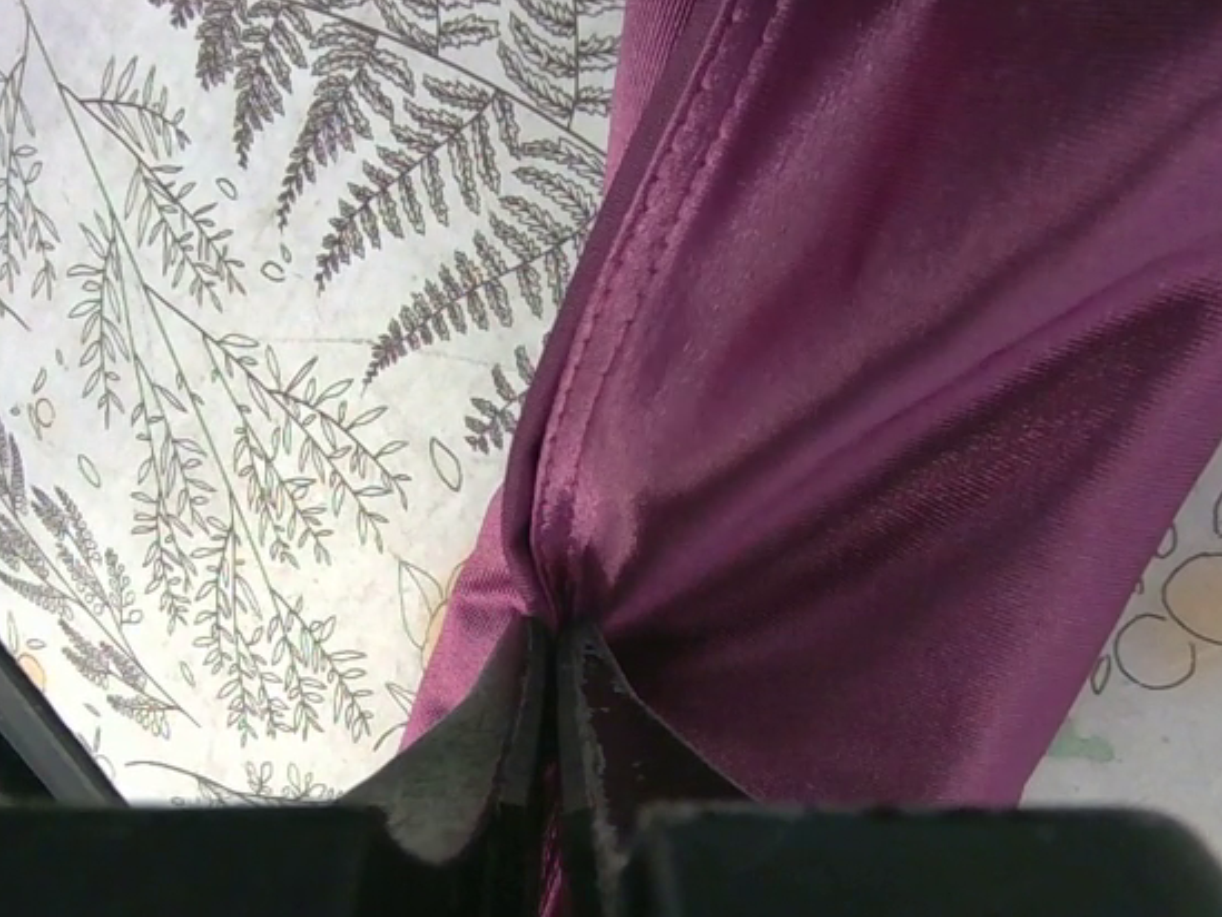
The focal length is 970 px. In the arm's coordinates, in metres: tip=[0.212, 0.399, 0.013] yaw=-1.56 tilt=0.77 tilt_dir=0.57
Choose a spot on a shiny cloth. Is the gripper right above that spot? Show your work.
Shiny cloth: at (991, 199)
Going straight down, the gripper lands at: (576, 622)
Error right in the picture ≈ 0.057 m
Error up in the picture ≈ 0.063 m
Picture right, in the arm's axes = (cos(yaw), sin(yaw)) = (cos(-1.56), sin(-1.56)) = (0.011, -1.000)
Picture up, in the arm's axes = (-sin(yaw), cos(yaw)) = (1.000, 0.011)
Move = error right × picture right + error up × picture up = 0.057 × (0.011, -1.000) + 0.063 × (1.000, 0.011) = (0.064, -0.056) m
Target = tip + move = (0.212, 0.399) + (0.064, -0.056) = (0.276, 0.343) m
Length of the move = √(0.064² + (-0.056)²) = 0.085 m
Lined up (within 0.02 m)? 0.085 ≥ 0.02, so no
